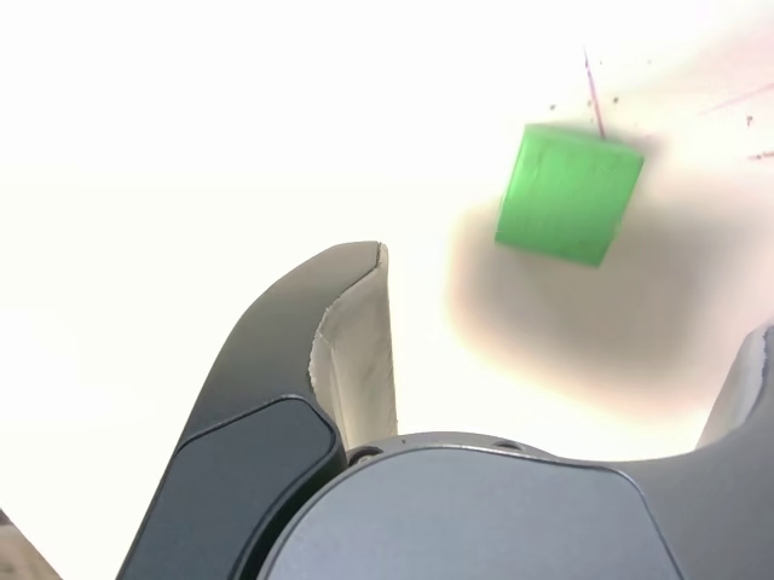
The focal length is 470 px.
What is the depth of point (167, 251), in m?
0.259
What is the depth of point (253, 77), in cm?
20.5
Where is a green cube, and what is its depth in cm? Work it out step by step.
Position in the image: (569, 196)
Endpoints: (551, 254), (587, 135)
Size in pixels = √((587 − 551)² + (254 − 135)²) = 124 px
True size ≈ 4.2 cm
Distance from the camera = focal length × true size / size in pixels = 470 × 4.2 / 124 = 15.9 cm
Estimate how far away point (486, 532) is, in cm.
5.2
